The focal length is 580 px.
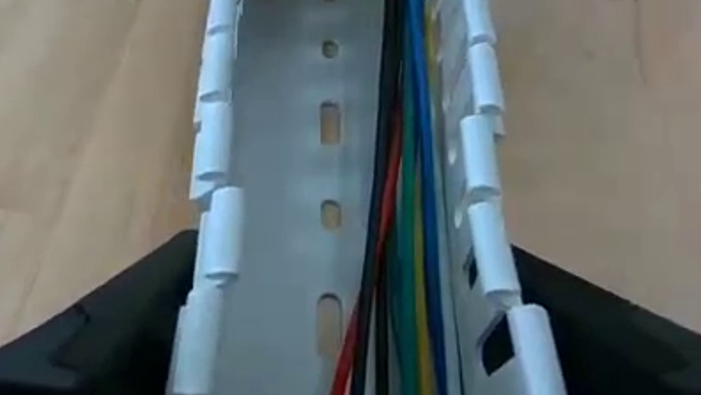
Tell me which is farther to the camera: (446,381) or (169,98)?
(169,98)

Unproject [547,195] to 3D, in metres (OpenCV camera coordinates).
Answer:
(0.046, -0.001, 0.143)

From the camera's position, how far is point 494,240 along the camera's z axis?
8.7cm

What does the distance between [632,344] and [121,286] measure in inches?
2.53

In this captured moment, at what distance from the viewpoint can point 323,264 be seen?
0.121 metres

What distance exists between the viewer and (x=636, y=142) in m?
0.152

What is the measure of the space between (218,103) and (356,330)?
5.2cm

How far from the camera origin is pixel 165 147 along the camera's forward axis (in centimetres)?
14.1

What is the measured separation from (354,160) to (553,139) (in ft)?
0.176

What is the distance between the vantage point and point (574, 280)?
8.8 cm

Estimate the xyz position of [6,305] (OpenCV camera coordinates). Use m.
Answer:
(-0.075, 0.024, 0.119)

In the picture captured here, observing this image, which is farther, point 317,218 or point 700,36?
point 700,36

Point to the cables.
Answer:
(400,186)

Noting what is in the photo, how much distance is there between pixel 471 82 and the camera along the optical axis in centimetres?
9.9

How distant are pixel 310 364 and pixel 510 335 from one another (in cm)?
4.3

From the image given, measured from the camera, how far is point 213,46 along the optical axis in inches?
3.73

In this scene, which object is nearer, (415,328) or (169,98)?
(415,328)

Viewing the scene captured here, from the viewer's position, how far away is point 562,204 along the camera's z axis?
14.2cm
